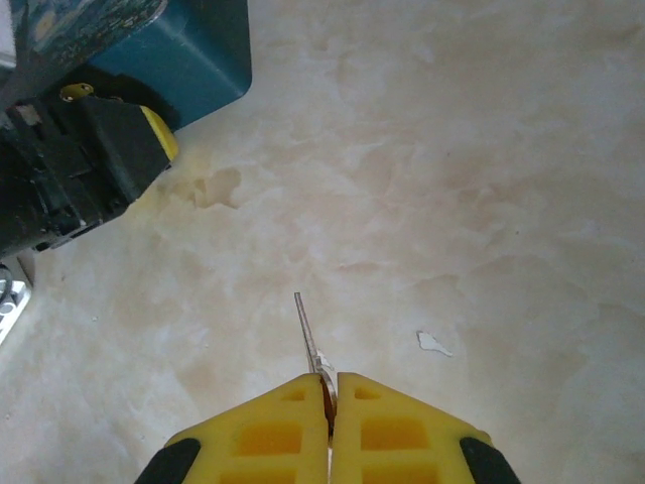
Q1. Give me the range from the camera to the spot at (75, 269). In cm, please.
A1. 30.0

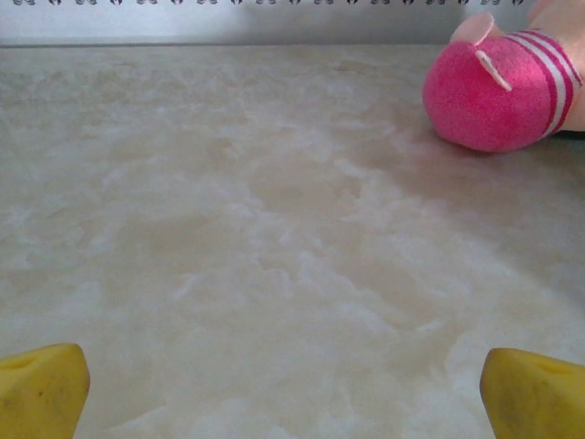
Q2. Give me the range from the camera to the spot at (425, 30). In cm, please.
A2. 44.0

